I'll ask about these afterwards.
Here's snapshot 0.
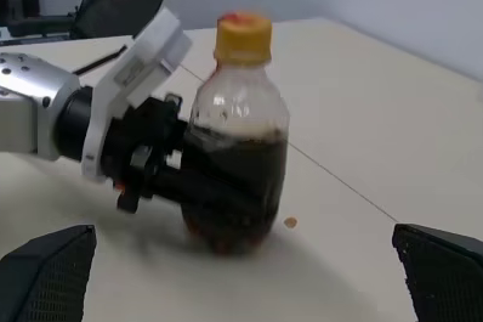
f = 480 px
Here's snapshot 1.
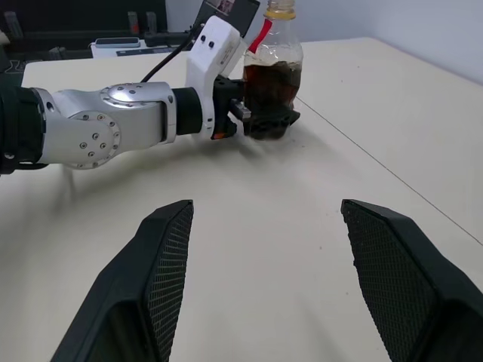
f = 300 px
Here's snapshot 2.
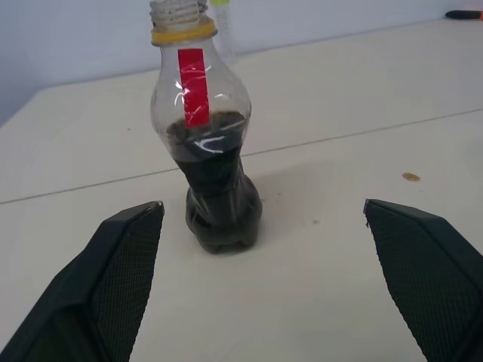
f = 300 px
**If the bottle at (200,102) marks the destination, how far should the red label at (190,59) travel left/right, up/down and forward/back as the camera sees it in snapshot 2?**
0.004 meters right, 0.019 meters down, 0.006 meters forward

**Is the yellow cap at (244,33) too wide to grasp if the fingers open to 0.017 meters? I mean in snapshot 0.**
Yes

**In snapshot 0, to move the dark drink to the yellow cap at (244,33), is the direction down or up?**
Up

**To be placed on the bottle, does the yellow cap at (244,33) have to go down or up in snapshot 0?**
Down

